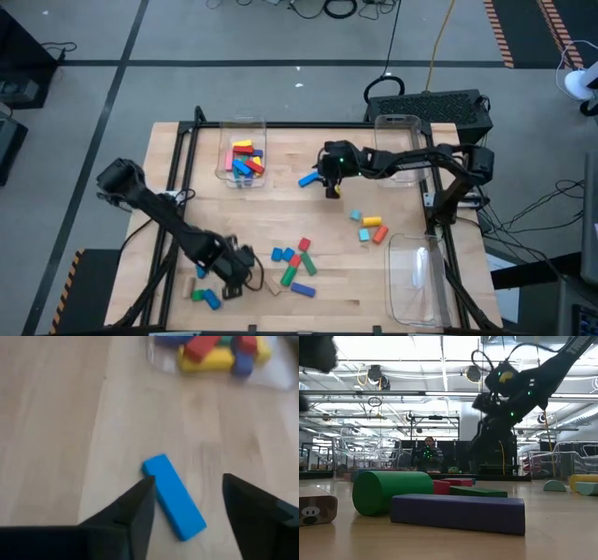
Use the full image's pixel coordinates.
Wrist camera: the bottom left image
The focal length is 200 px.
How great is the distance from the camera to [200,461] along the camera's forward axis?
0.676ft

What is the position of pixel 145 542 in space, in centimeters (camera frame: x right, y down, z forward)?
(-0.2, 4.1, 8.8)

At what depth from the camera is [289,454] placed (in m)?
0.23

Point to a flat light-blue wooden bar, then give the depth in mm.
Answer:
[173,497], 174 mm

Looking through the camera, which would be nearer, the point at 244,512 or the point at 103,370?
the point at 244,512

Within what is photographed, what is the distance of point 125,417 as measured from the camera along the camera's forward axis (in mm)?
218

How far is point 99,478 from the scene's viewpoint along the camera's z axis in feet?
0.60

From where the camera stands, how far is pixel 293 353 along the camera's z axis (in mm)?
328

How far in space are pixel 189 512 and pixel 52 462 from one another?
12.8cm

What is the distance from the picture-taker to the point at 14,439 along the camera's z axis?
0.622ft

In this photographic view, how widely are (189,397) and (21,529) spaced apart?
23.1 cm

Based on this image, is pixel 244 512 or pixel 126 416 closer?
pixel 244 512

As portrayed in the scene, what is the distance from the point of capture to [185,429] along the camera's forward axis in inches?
8.72

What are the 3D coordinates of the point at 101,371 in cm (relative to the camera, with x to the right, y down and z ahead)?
(-5.6, -9.0, 24.2)

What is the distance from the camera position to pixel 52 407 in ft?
0.69

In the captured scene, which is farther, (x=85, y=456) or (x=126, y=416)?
(x=126, y=416)

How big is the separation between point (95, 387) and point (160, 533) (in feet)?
0.55

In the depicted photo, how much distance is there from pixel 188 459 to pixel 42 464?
134 mm
